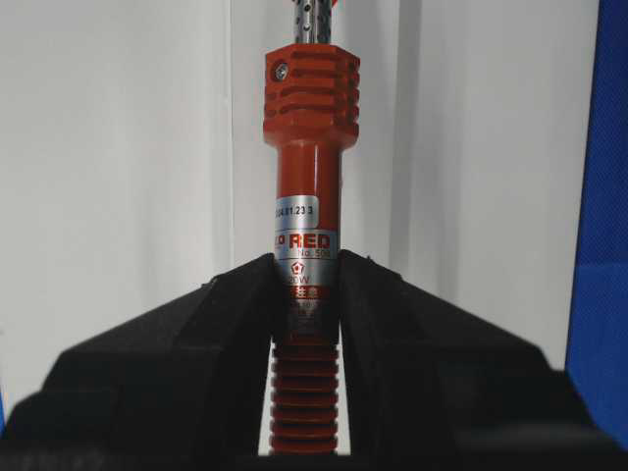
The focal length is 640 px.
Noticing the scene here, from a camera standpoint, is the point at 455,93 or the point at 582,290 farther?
the point at 582,290

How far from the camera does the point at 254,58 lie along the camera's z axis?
8.44 inches

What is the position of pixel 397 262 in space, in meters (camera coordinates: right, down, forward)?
(0.034, 0.007, 0.248)

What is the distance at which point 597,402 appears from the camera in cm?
29.4

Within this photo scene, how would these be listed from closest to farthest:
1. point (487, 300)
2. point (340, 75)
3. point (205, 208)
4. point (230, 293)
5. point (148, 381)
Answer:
point (148, 381), point (230, 293), point (340, 75), point (205, 208), point (487, 300)

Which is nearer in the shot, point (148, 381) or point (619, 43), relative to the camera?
point (148, 381)

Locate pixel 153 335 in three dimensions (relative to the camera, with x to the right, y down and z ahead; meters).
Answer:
(-0.022, 0.013, 0.089)

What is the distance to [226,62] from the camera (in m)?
0.217

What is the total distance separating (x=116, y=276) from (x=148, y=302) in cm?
1.5

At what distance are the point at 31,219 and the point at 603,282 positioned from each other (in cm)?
23.2

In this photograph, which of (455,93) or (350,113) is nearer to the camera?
(350,113)

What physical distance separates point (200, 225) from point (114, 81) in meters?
0.057

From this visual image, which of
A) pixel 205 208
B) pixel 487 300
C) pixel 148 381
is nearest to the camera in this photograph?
pixel 148 381

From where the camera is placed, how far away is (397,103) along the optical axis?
0.767 ft

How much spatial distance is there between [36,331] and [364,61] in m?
0.150

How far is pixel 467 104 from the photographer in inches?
9.42

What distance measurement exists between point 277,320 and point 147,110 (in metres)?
0.102

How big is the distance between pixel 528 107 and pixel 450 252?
6.3 cm

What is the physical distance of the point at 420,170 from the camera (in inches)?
9.51

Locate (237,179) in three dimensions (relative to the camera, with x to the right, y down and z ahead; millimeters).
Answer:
(-25, -22, 218)

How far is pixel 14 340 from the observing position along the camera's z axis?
8.91 inches

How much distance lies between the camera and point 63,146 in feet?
0.704

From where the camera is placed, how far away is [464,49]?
0.768ft
